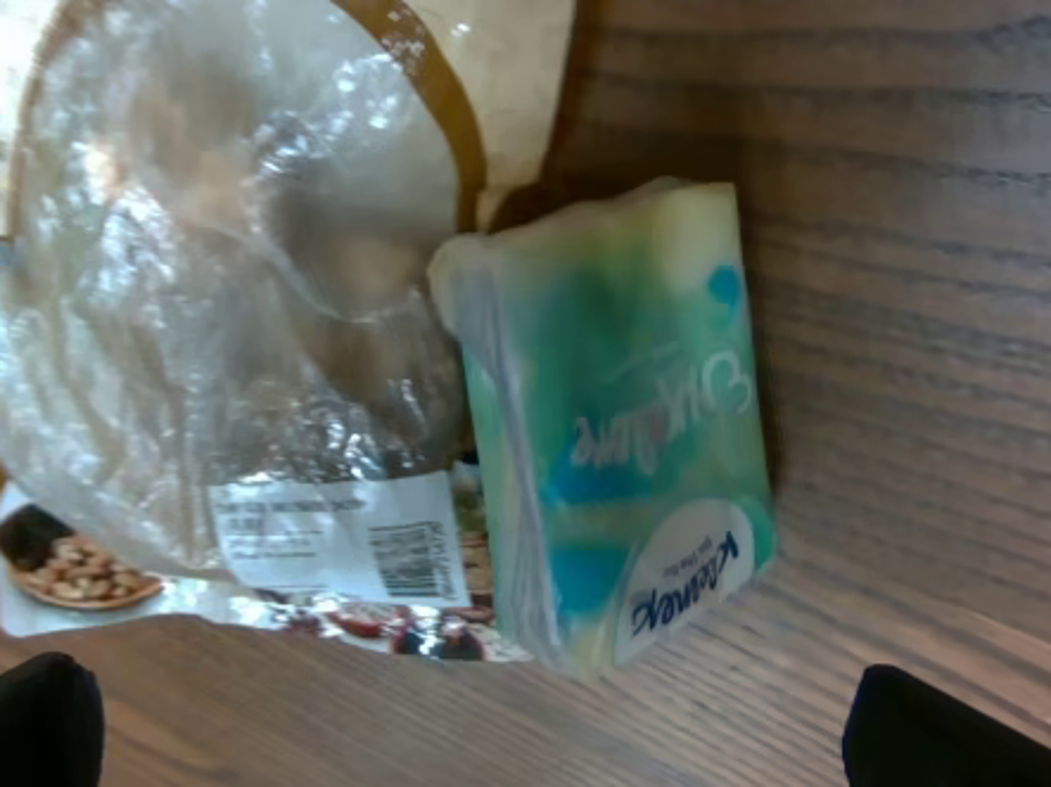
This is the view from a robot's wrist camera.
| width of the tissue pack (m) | 0.05 |
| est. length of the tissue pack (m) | 0.08 |
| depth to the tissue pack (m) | 0.12 |
